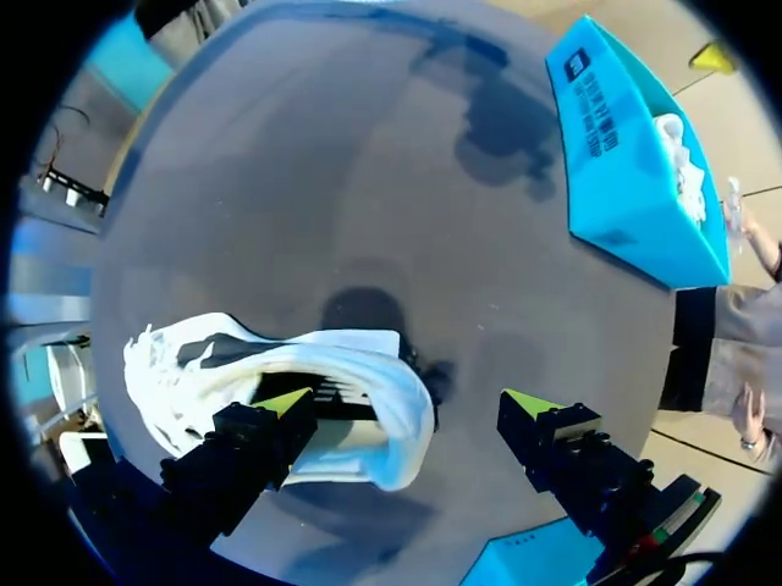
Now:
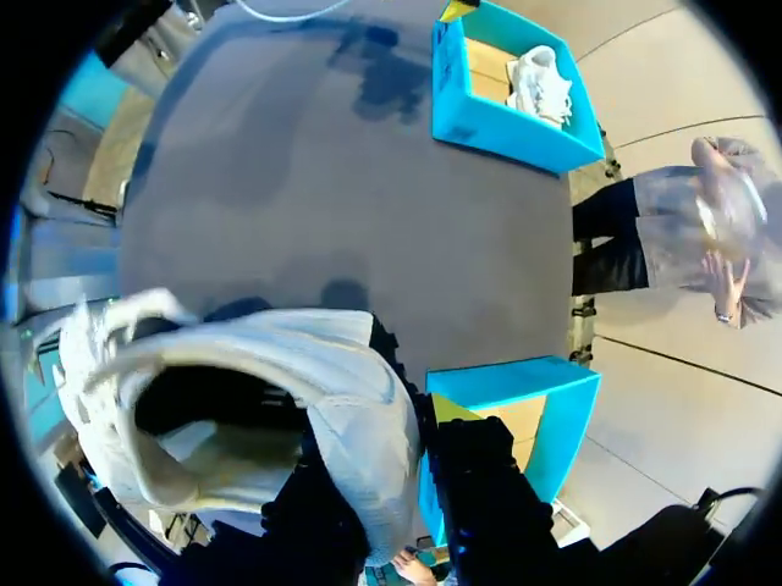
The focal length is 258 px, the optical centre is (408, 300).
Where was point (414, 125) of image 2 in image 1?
[547, 203]
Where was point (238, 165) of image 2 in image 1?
[241, 224]
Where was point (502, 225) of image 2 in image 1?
[620, 368]
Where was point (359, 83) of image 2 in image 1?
[464, 111]
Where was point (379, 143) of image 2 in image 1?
[499, 231]
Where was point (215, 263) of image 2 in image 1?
hidden
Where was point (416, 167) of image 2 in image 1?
[547, 285]
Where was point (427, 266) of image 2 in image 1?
hidden
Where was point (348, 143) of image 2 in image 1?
[448, 221]
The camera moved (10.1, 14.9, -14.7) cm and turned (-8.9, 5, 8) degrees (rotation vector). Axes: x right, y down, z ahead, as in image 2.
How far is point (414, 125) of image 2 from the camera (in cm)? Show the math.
Match in image 1: (547, 203)
Lens distortion: too large to triangulate
Depth ≈ 37.4 cm
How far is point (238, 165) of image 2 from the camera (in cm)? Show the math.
Match in image 1: (241, 224)
Lens distortion: too large to triangulate
Depth ≈ 31.4 cm
